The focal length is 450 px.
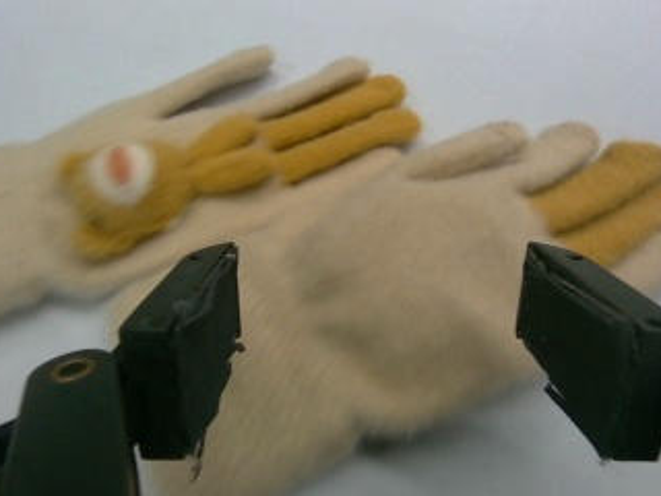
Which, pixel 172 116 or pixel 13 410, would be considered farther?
pixel 172 116

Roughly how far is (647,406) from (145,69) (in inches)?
9.52

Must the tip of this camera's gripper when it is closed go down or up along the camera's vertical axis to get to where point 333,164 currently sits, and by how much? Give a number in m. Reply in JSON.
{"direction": "up", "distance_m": 0.039}

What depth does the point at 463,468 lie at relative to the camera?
0.129 m

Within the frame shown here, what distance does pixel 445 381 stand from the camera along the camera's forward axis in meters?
0.115

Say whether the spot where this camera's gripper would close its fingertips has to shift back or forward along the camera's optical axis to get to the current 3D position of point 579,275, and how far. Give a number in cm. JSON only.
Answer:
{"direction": "back", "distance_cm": 3.4}

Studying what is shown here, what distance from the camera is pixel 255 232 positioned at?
0.491 feet

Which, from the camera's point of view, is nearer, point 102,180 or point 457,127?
point 102,180

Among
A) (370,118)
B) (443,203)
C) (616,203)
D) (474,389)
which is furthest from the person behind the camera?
(370,118)

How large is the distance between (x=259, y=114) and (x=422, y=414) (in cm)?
13.1

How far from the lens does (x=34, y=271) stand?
14.6cm

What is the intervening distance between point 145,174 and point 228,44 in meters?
0.123

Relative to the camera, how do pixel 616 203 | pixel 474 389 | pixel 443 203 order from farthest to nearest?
pixel 616 203 > pixel 443 203 > pixel 474 389

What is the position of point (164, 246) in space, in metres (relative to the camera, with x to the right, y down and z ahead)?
(-0.056, 0.000, 0.152)

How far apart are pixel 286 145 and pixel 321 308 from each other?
0.078 meters

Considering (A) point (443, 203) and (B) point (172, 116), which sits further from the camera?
(B) point (172, 116)

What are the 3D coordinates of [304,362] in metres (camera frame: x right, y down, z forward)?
(-0.007, 0.030, 0.118)

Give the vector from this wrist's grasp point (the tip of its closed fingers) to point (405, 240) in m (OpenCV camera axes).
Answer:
(0.010, -0.009, 0.018)

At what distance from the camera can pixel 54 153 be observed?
0.558 feet

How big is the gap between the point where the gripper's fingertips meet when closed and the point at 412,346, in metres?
0.022

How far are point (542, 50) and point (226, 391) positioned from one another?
227mm

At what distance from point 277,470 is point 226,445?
0.014 meters

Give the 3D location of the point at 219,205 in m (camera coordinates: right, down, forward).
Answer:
(-0.039, -0.015, 0.160)

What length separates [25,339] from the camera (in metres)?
0.150

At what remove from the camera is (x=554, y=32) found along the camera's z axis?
240 mm

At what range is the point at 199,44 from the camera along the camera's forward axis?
236 millimetres

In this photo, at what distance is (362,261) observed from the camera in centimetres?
12.7
